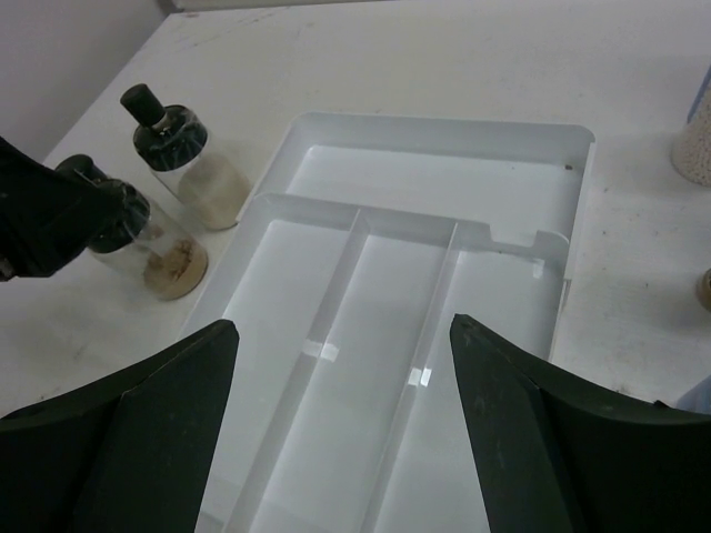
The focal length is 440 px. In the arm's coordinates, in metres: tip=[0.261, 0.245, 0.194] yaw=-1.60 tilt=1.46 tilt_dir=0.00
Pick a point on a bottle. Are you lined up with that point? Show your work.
Bottle: pixel (179, 150)
Spot straight below the gripper: (424, 436)
Gap right in the picture ≈ -0.162 m
Gap up in the picture ≈ 0.212 m
Picture right, in the arm's axes = (cos(yaw), sin(yaw)) = (cos(-1.60), sin(-1.60)) = (-0.029, -1.000)
Picture up, in the arm's axes = (-sin(yaw), cos(yaw)) = (1.000, -0.029)
Move = gap right · picture right + gap up · picture up = -0.162 · (-0.029, -1.000) + 0.212 · (1.000, -0.029) = (0.217, 0.156) m
Target = tip + move = (0.261, 0.245) + (0.217, 0.156) = (0.478, 0.401) m
Distance to move = √(0.217² + 0.156²) = 0.267 m
Lined up (within 0.02 m)? 0.267 ≥ 0.02, so no
